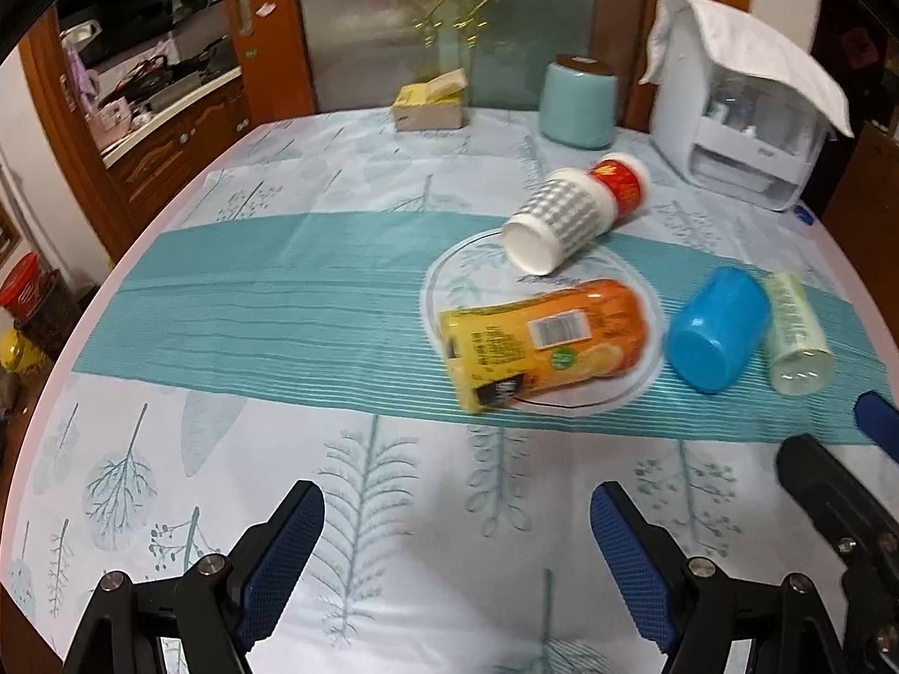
If this photo were cut into a left photo and a right photo, which one, left or right, would the red cup at (621, 181) mostly be missing from?
(A) left
(B) right

(A) left

When the blue plastic cup at (717, 337) is pulled away from the grey checked paper cup at (556, 225), which side of the blue plastic cup at (717, 337) goes first, right or left?
(A) left
(B) right

(B) right

If I put my fingers on the left side of the orange juice cup at (537, 342), from the camera's view, are they between the orange juice cup at (537, 342) and the blue plastic cup at (717, 337)?
(A) no
(B) yes

(A) no

